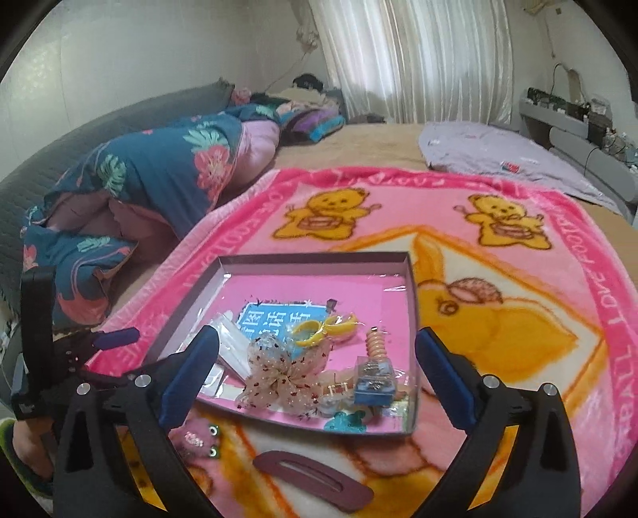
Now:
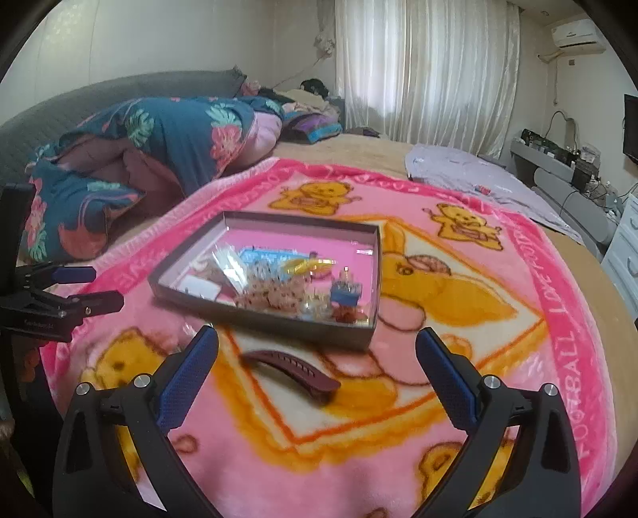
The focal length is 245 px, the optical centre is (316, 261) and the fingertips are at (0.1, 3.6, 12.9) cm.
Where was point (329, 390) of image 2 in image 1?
[360, 507]
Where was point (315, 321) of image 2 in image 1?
[338, 431]
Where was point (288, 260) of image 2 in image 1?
[299, 321]
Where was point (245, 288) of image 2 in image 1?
[249, 379]
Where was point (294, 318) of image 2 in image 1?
[313, 427]
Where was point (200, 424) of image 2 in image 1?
out of view
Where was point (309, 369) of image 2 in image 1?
[335, 484]
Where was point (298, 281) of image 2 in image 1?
[313, 360]
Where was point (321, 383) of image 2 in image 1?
[350, 500]
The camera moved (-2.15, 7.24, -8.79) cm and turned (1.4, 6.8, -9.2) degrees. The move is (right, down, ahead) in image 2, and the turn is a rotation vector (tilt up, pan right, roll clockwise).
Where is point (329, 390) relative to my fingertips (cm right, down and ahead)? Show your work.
In image 1: (360, 507)
Lens distortion: too large to triangulate
Estimated depth ≈ 19.2 cm
Right of the camera ≈ 1.2 cm
Down from the camera ≈ 11.2 cm
Offset = (right, down, depth) − fingertips = (1.2, 11.2, 19.2) − (0.1, 3.6, 12.9) = (1.1, 7.6, 6.3) cm
Would the fingertips close on that exact spot? no
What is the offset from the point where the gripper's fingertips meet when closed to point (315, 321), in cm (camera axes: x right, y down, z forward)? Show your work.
In image 1: (338, 431)
Lens distortion: too large to triangulate
Estimated depth ≈ 23.7 cm
Right of the camera = (x − centre x) × depth / focal length = (315 − 316) × 23.7 / 245 = -0.1 cm
Down from the camera = (y − centre y) × depth / focal length = (321 − 261) × 23.7 / 245 = 5.8 cm
Offset = (right, down, depth) − fingertips = (-0.1, 5.8, 23.7) − (0.1, 3.6, 12.9) = (-0.2, 2.2, 10.8) cm
Would the fingertips close on that exact spot? no
